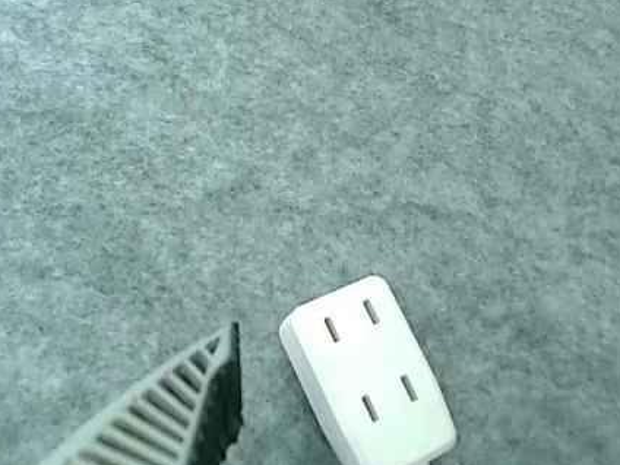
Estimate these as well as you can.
<question>what is distance between the point at (603, 433) and the point at (227, 92)
Report lengths in centimeters. Round it.</question>
<answer>13</answer>
<question>Report the depth value at the point at (364, 233). Report lengths in centimeters. Round it.</question>
<answer>17</answer>
<question>Estimate depth: the point at (252, 154). Report lengths in centimeters. Round it.</question>
<answer>17</answer>
<question>Estimate the distance between the camera and the point at (218, 116). Report lengths in centimeters. Round it.</question>
<answer>17</answer>
<question>Guess how far the point at (528, 329) is from the lens. Report lengths in centimeters. Round it.</question>
<answer>17</answer>
<question>Where along the depth axis is the point at (227, 92), counting from the camera? Report lengths in centimeters. Round it.</question>
<answer>17</answer>
<question>Checking: how far is the point at (474, 341) from my camera right now? Report lengths in centimeters. Round it.</question>
<answer>17</answer>
